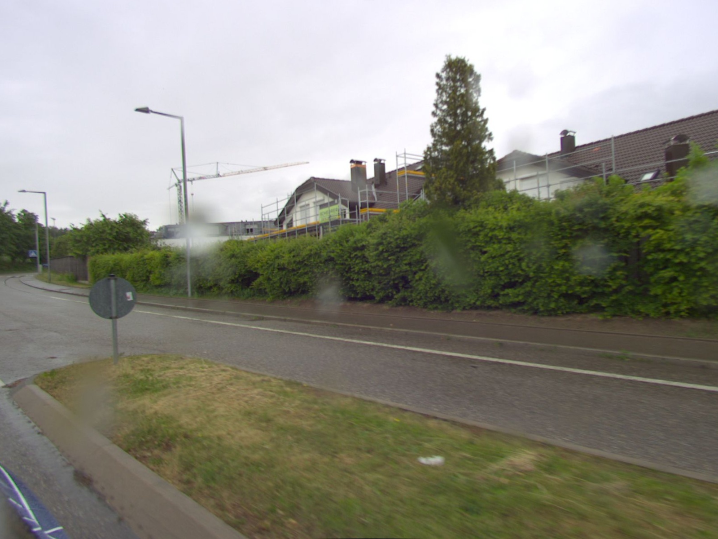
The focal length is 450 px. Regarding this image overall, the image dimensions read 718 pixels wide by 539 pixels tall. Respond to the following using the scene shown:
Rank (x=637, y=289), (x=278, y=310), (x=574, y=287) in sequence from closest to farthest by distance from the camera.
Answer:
(x=637, y=289) < (x=574, y=287) < (x=278, y=310)

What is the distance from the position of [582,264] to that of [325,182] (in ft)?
74.2

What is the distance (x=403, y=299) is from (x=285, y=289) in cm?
528

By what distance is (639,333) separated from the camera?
8.39 metres

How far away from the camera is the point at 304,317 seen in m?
13.6

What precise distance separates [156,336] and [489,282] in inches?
322

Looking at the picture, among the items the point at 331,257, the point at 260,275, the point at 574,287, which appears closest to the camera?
the point at 574,287

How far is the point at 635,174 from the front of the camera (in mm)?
18367

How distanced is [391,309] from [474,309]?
8.44 ft

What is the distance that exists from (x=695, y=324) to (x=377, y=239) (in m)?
7.93

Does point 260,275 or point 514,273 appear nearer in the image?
point 514,273

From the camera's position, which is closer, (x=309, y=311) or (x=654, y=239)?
(x=654, y=239)

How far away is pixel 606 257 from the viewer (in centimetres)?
912

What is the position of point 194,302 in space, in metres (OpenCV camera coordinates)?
(-7.19, 1.41, 19.81)

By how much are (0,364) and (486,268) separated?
9895mm

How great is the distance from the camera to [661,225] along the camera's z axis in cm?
881

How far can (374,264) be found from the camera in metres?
13.5

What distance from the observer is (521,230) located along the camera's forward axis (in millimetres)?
10358

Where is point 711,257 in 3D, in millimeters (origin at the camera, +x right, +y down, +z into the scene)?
(6312, -209, 7842)

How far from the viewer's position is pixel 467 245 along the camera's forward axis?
447 inches

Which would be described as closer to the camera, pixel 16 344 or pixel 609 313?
pixel 609 313

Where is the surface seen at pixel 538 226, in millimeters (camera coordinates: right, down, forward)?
(4043, -937, 9960)

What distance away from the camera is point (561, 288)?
984 cm
